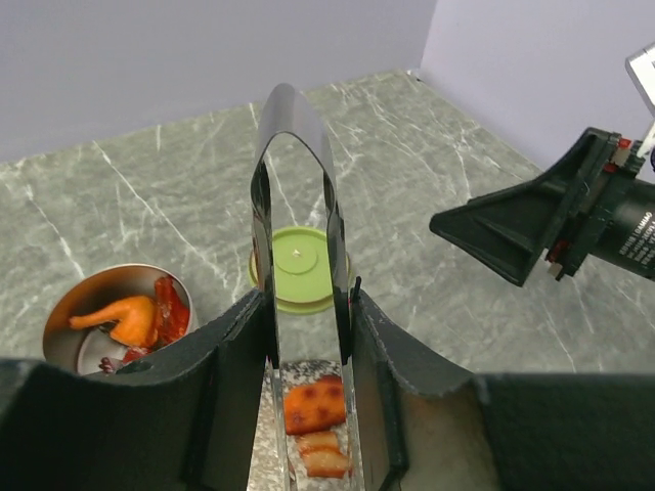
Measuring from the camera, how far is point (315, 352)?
0.389 meters

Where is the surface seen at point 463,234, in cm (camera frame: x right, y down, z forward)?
(9.7, -0.9, 28.4)

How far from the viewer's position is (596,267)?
49.7 cm

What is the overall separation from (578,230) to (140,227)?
1.428 feet

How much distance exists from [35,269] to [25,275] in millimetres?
11

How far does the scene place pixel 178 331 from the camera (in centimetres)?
34.5

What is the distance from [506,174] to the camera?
0.603 m

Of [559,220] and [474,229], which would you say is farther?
[474,229]

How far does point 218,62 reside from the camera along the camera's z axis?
58.7cm

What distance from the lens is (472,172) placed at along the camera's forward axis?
596 millimetres

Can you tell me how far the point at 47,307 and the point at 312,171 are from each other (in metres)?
0.349

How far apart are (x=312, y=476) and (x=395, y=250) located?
0.866 ft

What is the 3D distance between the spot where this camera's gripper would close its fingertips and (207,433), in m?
0.080

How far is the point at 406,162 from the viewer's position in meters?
0.597

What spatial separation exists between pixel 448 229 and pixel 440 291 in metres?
0.176

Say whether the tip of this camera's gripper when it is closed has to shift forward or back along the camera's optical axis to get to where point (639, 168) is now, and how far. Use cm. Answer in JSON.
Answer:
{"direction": "forward", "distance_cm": 7.8}

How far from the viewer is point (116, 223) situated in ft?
1.532

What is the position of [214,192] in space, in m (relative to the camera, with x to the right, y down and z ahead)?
(-0.144, -0.071, 0.515)

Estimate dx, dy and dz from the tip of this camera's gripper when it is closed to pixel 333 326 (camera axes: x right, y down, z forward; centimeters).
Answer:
(1.3, 6.3, 25.9)

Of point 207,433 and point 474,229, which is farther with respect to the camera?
point 474,229

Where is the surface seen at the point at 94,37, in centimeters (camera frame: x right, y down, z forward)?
(-28.1, -25.6, 48.1)

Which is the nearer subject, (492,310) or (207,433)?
(207,433)

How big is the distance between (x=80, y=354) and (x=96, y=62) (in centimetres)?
36.8

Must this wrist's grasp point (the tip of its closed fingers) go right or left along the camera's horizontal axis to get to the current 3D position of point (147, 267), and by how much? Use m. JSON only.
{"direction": "left", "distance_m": 0.153}

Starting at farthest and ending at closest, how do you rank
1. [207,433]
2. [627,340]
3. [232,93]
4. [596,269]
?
[232,93] → [596,269] → [627,340] → [207,433]

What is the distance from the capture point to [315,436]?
32.2 centimetres

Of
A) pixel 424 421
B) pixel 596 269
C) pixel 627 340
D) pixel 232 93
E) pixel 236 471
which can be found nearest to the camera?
pixel 424 421
